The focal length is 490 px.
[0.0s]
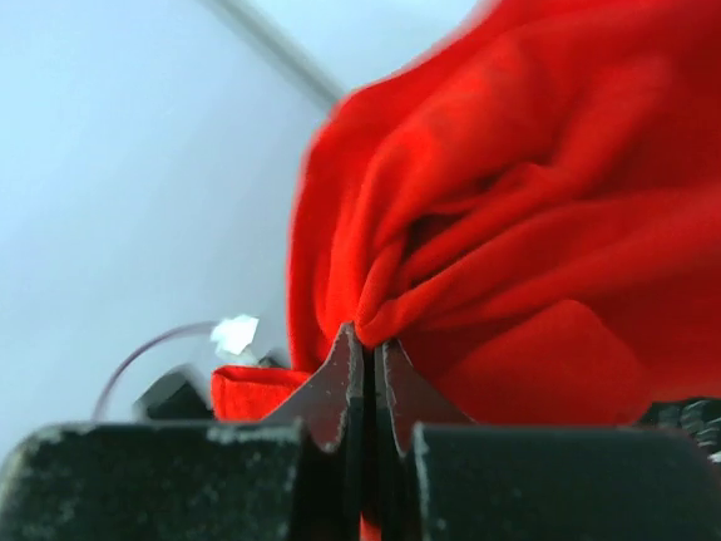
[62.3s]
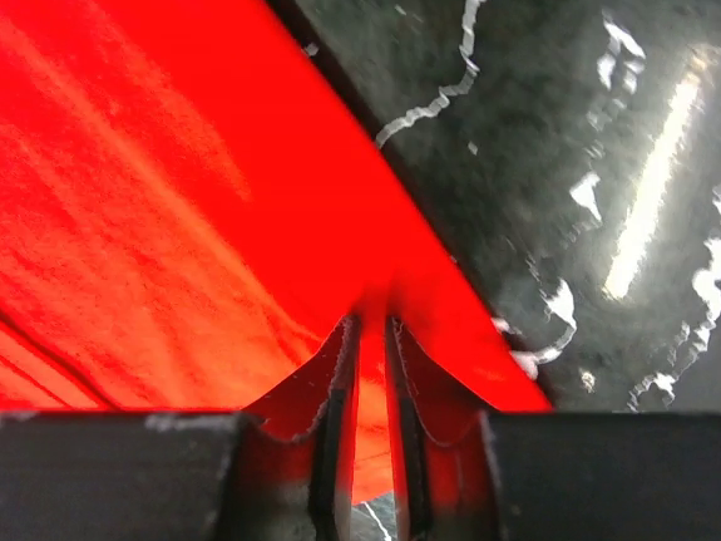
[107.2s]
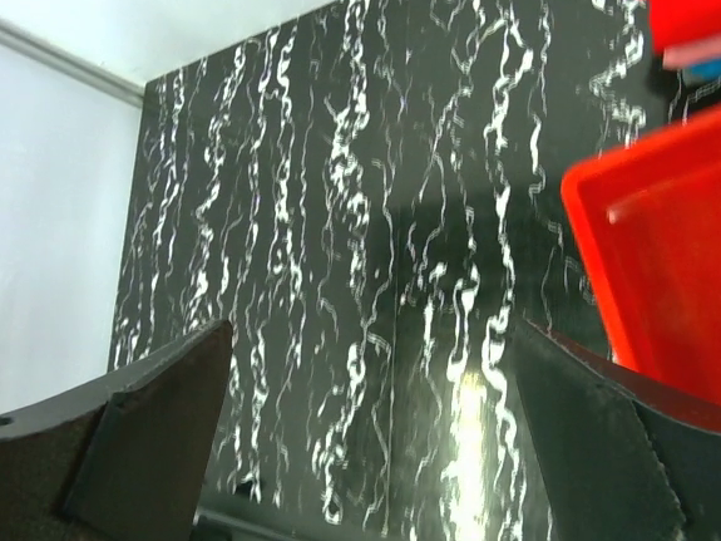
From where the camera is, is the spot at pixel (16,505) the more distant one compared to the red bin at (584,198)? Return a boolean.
False
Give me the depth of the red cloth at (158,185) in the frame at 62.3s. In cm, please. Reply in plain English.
Measured from the camera, the red cloth at (158,185) in the frame at 62.3s is 13.3 centimeters away.
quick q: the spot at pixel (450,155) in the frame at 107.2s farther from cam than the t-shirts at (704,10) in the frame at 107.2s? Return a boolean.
True
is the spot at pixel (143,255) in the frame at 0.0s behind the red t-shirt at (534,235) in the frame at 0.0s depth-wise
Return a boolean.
True
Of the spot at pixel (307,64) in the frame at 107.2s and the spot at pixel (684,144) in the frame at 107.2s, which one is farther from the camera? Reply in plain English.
Comparing how far the spot at pixel (684,144) in the frame at 107.2s and the spot at pixel (307,64) in the frame at 107.2s are from the camera, the farther is the spot at pixel (307,64) in the frame at 107.2s.
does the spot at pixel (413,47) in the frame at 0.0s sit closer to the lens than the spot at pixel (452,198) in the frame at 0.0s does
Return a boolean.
False
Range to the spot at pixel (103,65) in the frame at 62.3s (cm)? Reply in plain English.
The picture puts the spot at pixel (103,65) in the frame at 62.3s at a depth of 11.7 centimeters.
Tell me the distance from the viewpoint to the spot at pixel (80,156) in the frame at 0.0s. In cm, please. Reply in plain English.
The camera sees the spot at pixel (80,156) in the frame at 0.0s at a depth of 77.0 centimeters.
